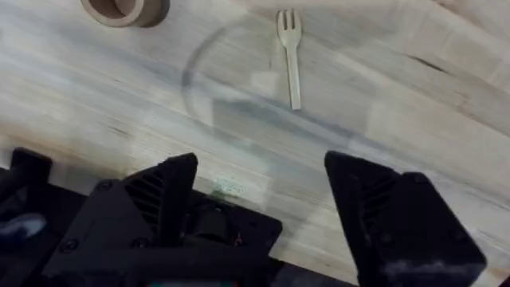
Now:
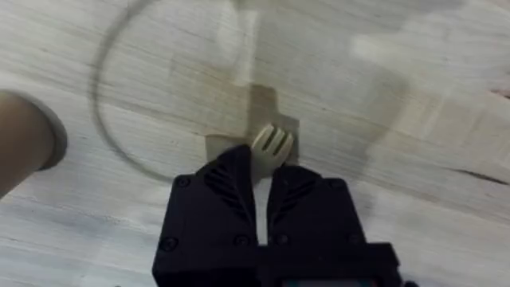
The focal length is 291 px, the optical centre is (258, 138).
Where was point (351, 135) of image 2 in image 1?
[344, 21]
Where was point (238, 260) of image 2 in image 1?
on the gripper
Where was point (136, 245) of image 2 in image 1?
[196, 95]
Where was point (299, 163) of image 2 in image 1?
[310, 40]
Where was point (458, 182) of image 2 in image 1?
[412, 66]
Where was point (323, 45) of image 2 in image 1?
out of view
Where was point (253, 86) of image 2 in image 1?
out of view
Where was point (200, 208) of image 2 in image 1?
on the gripper
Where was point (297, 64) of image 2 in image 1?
out of view
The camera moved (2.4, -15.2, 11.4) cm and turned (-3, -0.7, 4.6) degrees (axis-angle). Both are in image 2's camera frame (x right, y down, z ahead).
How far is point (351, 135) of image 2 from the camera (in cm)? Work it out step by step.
Match in image 1: (344, 21)
Lens distortion: small
With the camera's turn undone = (344, 21) rotated by (3, 0.7, -4.6) degrees = (339, -4)
Parallax in y = -4 - 135 = -139 px
Pixels from centre = -4 - 138 = -142 px
Depth = (focal length · move down - pixels from centre · move ahead) / parallax = (291 · (-15.2) - (-142) · 11.4) / (-139) = (-4423.2 - (-1618.8)) / (-139) = -2804.4 / (-139) = 20.2 cm
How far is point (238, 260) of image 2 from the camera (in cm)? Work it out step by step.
Match in image 1: it moves with the camera, so can't triangulate
Depth ≈ 11.0 cm
